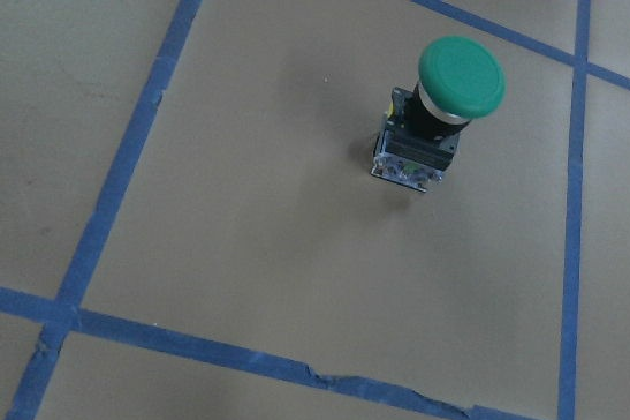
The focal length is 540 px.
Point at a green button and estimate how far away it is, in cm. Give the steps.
Position in the image: (462, 77)
Edge pixels: (437, 39), (487, 114)
Span in pixels = sqrt((487 - 437)^2 + (114 - 39)^2) = 90 px
True span ≈ 3.8 cm
Depth = focal length * true span / span in pixels = 540 * 3.8 / 90 = 22.8 cm
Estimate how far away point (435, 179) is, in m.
0.273
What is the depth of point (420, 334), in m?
0.262
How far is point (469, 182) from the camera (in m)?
0.296
